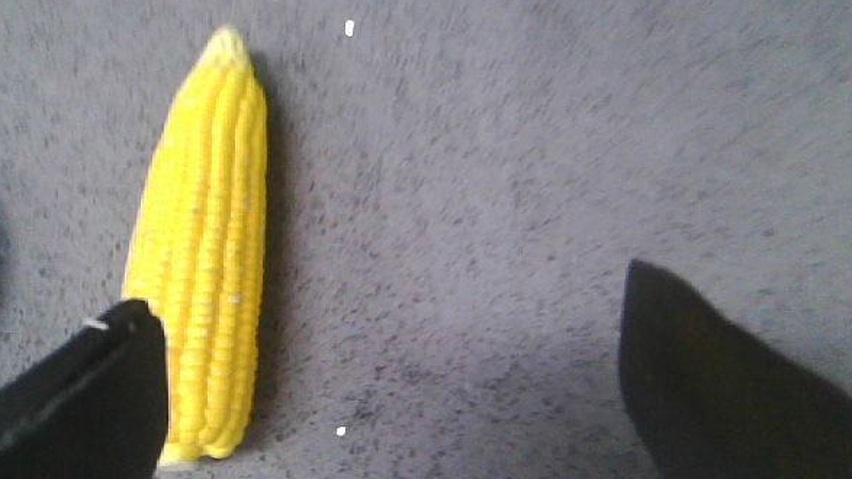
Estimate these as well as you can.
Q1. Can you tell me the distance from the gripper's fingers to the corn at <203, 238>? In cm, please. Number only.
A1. 15.4

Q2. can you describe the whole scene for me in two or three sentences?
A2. a bright yellow ear of corn lies on a speckled grey surface, over on the left side of the view. two dark gripper fingers poke in from the lower left and lower right, and the left one covers a bit of the corn. the rest of the surface is mostly empty, apart from a couple of tiny pale spots and a dark sliver at the left edge.

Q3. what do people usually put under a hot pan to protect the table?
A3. a trivet or heat mat

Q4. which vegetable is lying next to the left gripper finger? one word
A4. corn

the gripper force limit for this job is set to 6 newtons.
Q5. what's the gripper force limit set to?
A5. 6 newtons

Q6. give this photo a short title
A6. yellow corn on a grey surface

